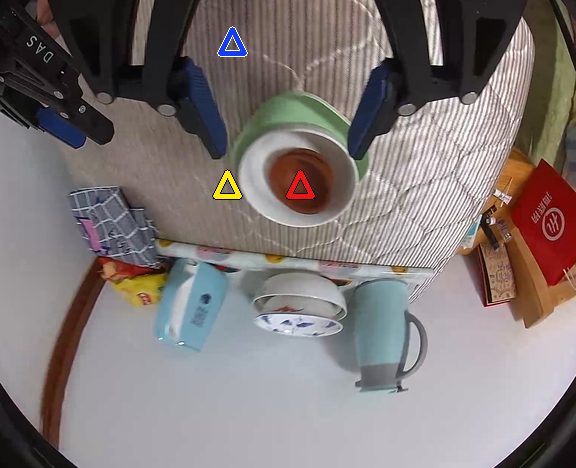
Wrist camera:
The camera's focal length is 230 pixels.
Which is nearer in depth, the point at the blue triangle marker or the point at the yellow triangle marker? The point at the blue triangle marker.
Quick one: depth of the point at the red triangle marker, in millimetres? 251 millimetres.
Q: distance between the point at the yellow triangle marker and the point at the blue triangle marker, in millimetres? 206 millimetres.
